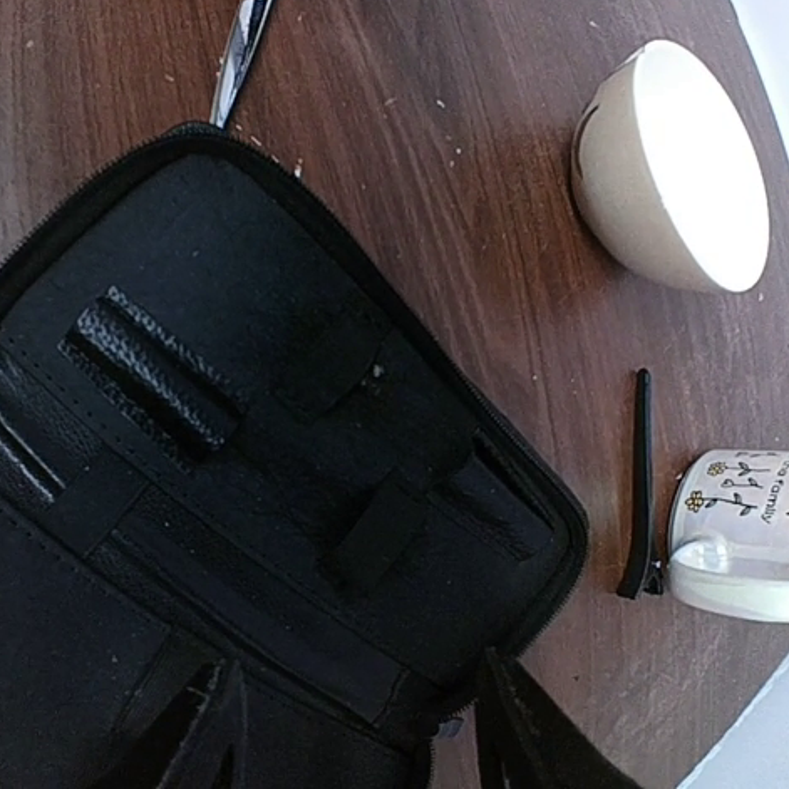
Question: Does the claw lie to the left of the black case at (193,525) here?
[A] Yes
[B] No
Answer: [B] No

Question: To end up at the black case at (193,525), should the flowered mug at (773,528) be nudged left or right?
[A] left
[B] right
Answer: [A] left

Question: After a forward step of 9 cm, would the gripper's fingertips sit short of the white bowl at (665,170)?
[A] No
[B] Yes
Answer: [B] Yes

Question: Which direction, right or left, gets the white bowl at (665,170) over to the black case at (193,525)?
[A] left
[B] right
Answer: [A] left

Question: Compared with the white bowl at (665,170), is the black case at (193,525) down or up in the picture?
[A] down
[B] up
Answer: [A] down

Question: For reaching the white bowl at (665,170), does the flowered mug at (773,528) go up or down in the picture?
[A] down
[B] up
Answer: [B] up

